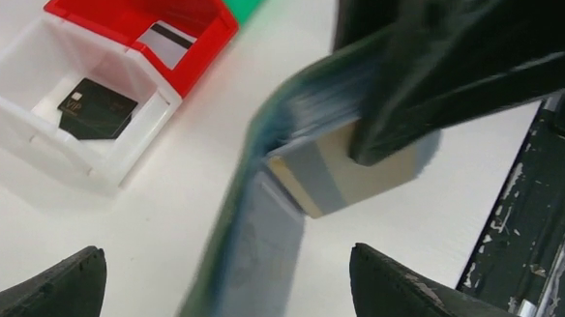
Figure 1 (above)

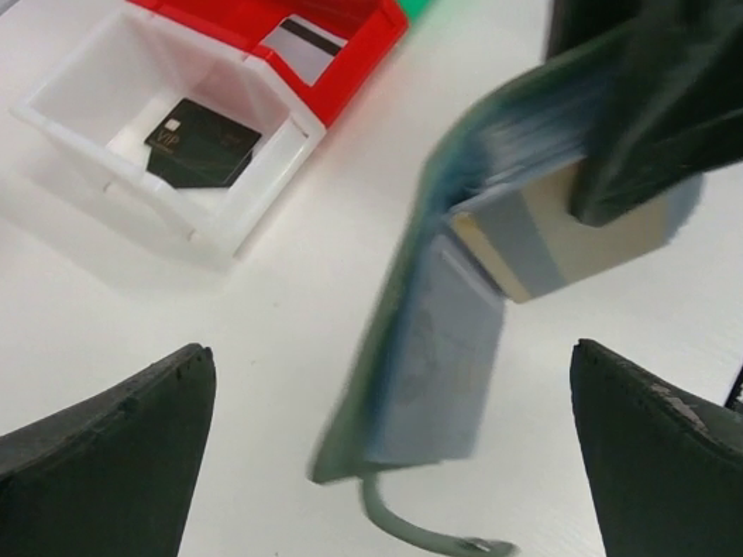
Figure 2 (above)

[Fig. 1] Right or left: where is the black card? left
